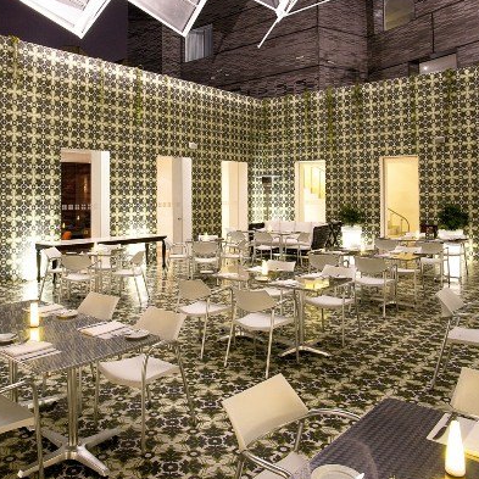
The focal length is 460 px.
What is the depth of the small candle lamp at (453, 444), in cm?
157.0
